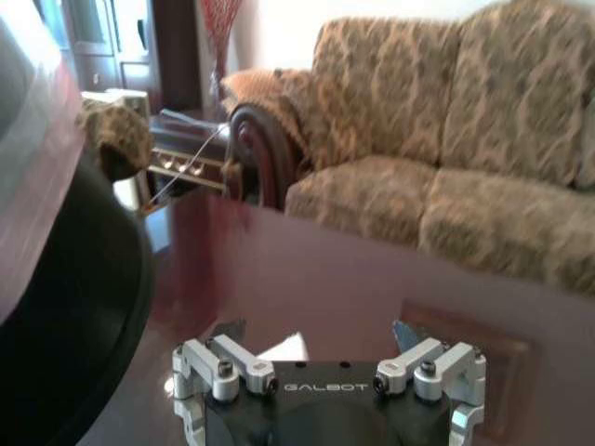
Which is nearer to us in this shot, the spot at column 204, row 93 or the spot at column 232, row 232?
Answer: the spot at column 232, row 232
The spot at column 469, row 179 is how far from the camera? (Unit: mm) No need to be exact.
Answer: 1298 mm
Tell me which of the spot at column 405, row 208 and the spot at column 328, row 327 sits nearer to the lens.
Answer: the spot at column 328, row 327
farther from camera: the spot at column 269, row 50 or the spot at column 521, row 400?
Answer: the spot at column 269, row 50
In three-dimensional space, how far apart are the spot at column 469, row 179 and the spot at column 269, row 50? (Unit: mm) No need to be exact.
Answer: 1539 mm
